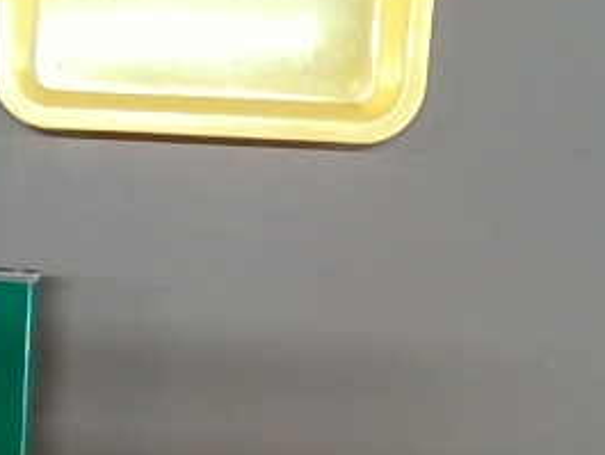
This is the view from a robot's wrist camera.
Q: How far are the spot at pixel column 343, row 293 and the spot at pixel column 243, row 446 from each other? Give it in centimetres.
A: 12.2 cm
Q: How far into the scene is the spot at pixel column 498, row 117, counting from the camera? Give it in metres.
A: 0.601 m
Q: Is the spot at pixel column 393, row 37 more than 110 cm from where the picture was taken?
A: No
